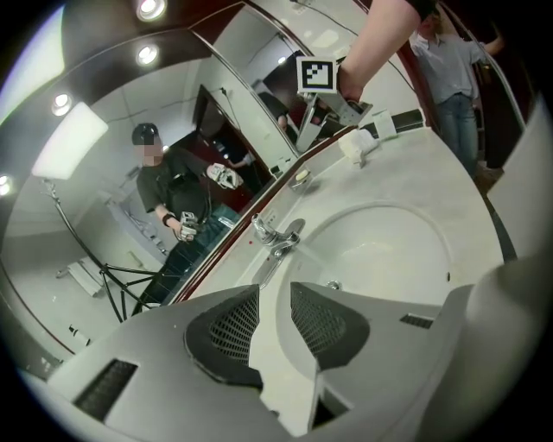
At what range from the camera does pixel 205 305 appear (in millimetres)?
66

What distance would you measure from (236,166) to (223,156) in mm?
232

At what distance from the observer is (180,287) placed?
31.2cm

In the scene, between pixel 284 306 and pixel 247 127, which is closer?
pixel 284 306

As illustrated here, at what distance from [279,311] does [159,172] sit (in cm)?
109.0

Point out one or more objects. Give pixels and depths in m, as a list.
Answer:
- faucet [275, 235]: 0.350 m

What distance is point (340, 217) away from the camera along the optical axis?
1.257ft

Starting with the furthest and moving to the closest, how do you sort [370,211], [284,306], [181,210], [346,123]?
[181,210] → [370,211] → [284,306] → [346,123]

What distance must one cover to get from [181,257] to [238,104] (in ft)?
7.306

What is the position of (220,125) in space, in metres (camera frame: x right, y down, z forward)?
(-0.781, -1.358, 1.575)

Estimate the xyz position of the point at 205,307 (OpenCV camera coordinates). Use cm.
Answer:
(-4.1, 5.2, 6.3)

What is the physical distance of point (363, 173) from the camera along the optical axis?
423 mm

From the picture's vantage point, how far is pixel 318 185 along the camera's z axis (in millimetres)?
577

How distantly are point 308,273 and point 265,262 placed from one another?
139 mm

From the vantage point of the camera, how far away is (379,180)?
0.345 m

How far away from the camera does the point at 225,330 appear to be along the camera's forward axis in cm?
6.2

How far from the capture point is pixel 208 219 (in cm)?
93.9

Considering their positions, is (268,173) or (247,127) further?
(268,173)
